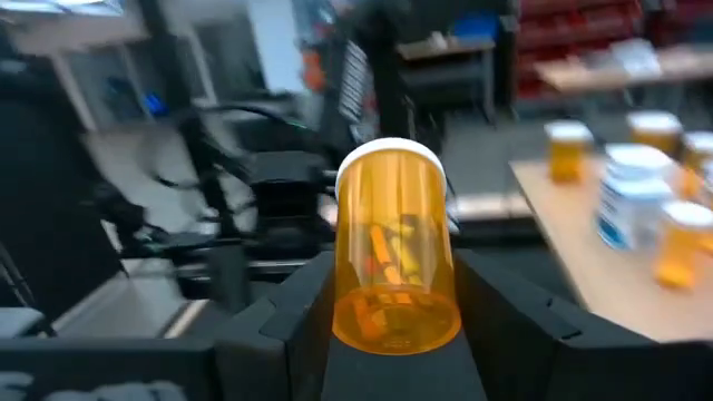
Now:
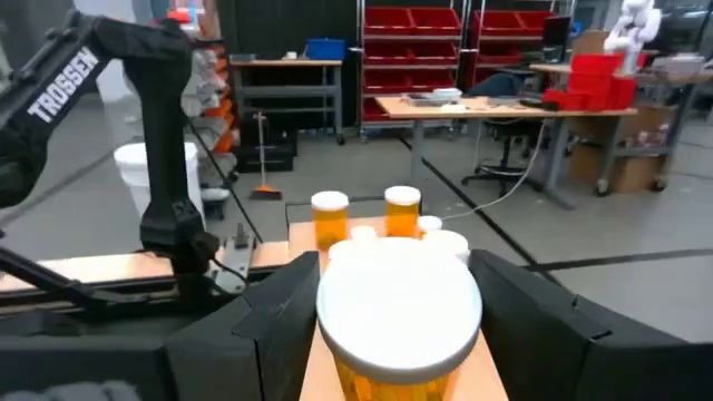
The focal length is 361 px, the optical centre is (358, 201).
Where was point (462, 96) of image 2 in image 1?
[657, 53]
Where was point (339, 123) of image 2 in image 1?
[490, 105]
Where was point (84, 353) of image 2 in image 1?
on the gripper
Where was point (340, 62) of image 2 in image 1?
[492, 42]
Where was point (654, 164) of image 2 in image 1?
out of view
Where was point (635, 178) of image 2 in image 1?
out of view
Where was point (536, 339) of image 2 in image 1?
on the gripper
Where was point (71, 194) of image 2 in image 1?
hidden
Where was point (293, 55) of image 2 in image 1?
[441, 40]
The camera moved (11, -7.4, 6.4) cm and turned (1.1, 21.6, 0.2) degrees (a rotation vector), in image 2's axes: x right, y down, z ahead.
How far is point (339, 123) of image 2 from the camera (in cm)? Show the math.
In image 1: (490, 105)
Lens distortion: small
With the camera's turn undone = (490, 105) rotated by (-1.1, -21.6, -0.2) degrees = (348, 118)
Disparity in x = 348 - 339 = 9 px, too small to triangulate
Depth by eye ≈ 422.4 cm
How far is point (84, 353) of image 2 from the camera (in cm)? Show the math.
In image 1: it moves with the camera, so can't triangulate
Depth by eye ≈ 3.4 cm
